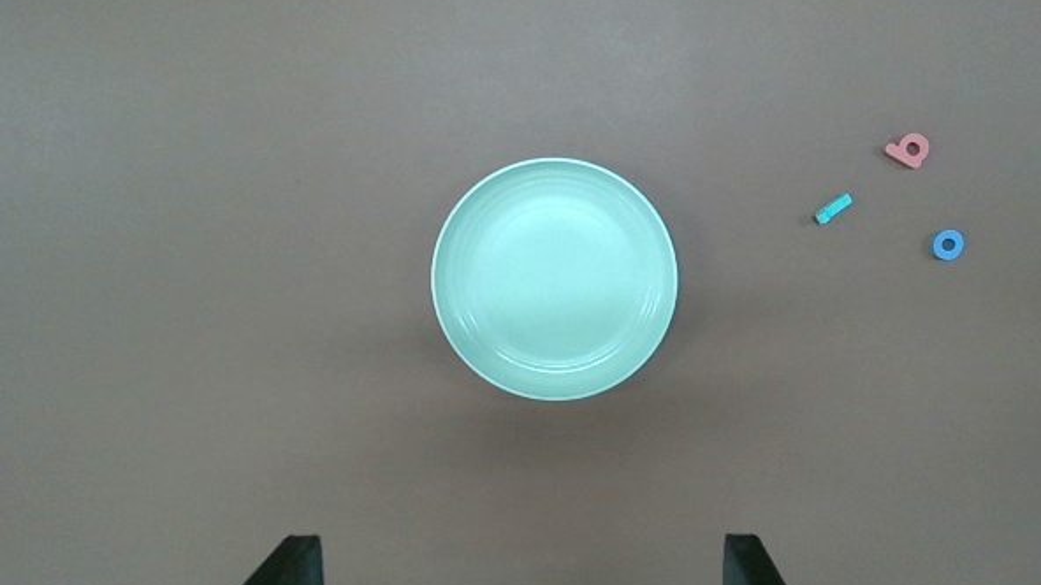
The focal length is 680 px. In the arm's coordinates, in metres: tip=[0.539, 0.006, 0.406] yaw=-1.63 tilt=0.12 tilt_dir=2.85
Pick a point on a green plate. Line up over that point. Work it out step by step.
Green plate: at (553, 276)
Going straight down, the gripper lands at: (569, 267)
Offset right in the image ≈ -0.014 m
Offset up in the image ≈ -0.007 m
Image right, in the arm's axes = (cos(yaw), sin(yaw)) = (cos(-1.63), sin(-1.63)) = (-0.059, -0.998)
Image up, in the arm's axes = (-sin(yaw), cos(yaw)) = (0.998, -0.059)
Move = offset right × image right + offset up × image up = -0.014 × (-0.059, -0.998) + (-0.007) × (0.998, -0.059) = (-0.006, 0.014) m
Goal = tip + move = (0.539, 0.006) + (-0.006, 0.014) = (0.533, 0.020) m
Distance to move = √((-0.006)² + 0.014²) = 0.015 m
Lined up before the move (within 0.02 m)? 0.015 < 0.02, so yes
